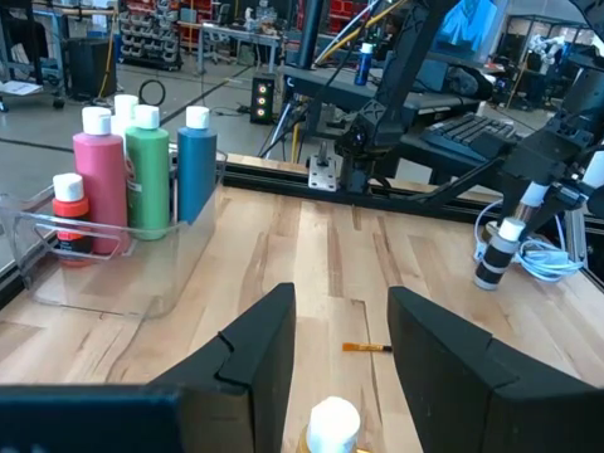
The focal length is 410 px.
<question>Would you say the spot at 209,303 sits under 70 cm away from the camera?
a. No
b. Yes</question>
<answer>b. Yes</answer>
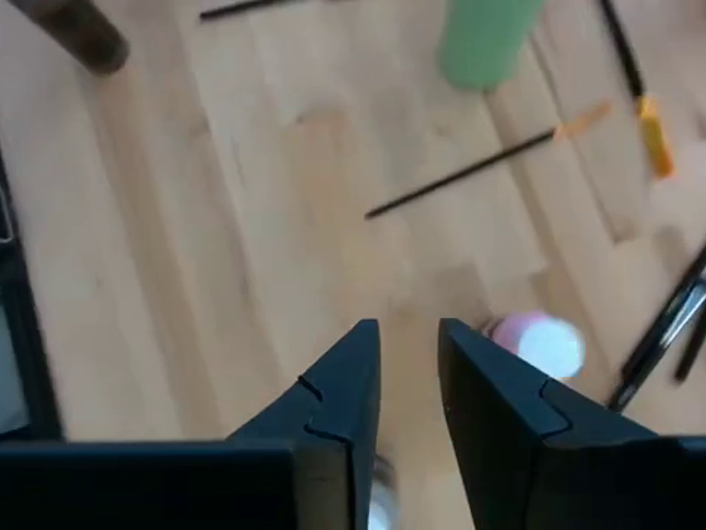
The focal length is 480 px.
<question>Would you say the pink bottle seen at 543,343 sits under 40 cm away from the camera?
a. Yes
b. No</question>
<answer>a. Yes</answer>
